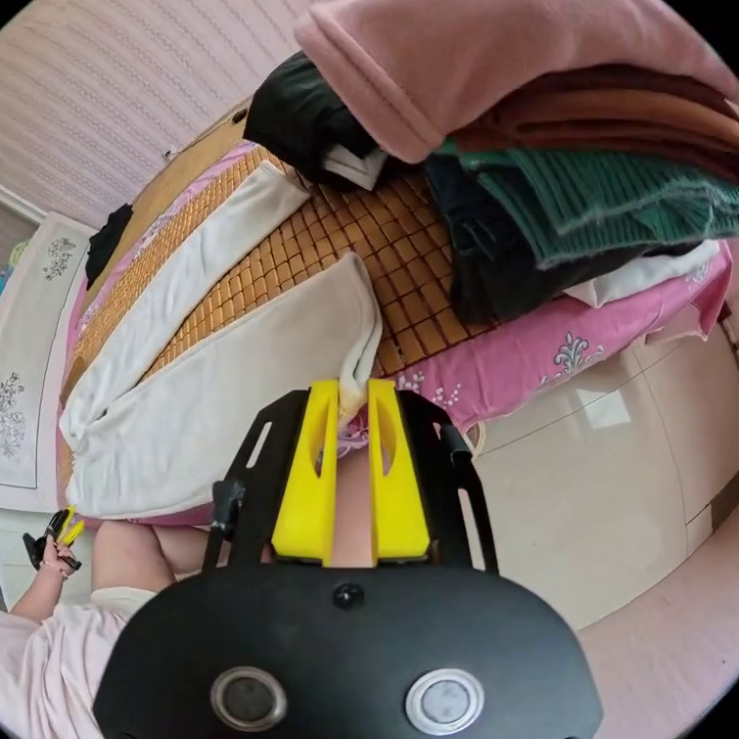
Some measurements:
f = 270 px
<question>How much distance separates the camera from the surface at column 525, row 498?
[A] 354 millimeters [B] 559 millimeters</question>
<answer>B</answer>
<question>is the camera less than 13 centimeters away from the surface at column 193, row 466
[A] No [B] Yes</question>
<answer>A</answer>
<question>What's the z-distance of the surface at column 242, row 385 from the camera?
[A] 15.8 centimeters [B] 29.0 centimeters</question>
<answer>B</answer>
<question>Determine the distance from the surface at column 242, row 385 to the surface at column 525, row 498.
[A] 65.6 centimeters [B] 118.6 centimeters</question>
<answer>A</answer>
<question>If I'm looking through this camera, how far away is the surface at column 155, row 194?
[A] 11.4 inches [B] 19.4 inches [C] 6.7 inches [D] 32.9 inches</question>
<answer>D</answer>
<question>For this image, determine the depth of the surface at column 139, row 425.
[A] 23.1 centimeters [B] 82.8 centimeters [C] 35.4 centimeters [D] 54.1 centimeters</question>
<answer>C</answer>
